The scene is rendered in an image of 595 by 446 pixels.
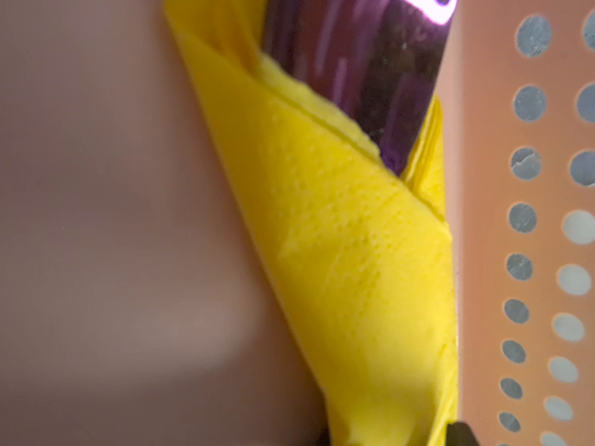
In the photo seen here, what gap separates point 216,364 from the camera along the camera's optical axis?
0.214ft

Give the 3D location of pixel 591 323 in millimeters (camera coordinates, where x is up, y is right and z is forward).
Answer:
(-24, 74, 79)

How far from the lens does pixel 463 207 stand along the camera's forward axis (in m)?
0.097

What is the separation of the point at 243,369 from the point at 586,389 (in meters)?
0.090

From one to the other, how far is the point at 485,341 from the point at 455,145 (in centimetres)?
5.9

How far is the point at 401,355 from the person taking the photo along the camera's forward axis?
2.60 inches

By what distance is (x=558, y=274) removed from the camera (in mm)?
82

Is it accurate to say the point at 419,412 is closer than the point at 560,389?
Yes

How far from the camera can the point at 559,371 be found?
3.54 inches

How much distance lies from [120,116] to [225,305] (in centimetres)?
2.9

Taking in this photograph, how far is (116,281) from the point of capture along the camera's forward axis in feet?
0.180

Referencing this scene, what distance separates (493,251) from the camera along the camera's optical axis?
0.310 ft

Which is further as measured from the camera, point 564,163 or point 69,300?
point 564,163

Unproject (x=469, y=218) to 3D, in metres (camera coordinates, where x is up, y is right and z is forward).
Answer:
(0.001, 0.048, 0.097)

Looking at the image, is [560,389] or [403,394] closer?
[403,394]

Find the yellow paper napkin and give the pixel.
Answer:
(368, 253)

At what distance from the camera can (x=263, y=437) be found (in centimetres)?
7.4

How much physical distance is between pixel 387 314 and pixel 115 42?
0.166 feet
